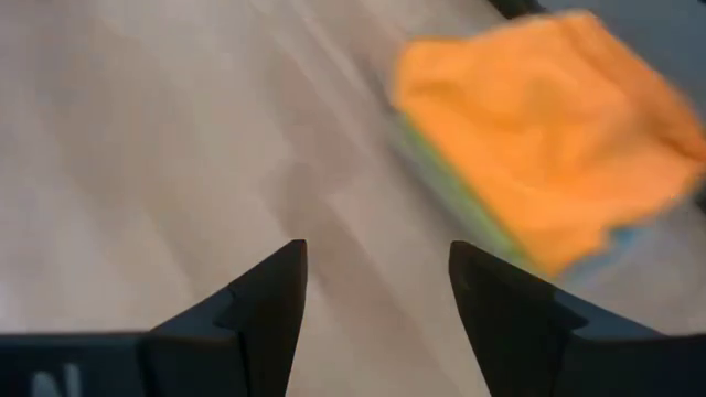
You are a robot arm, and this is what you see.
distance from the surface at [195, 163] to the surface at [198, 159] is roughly 0.5 cm
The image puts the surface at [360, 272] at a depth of 29.7 cm.
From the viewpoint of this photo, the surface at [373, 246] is 30.1 cm away.
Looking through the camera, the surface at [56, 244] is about 32.2 cm away.
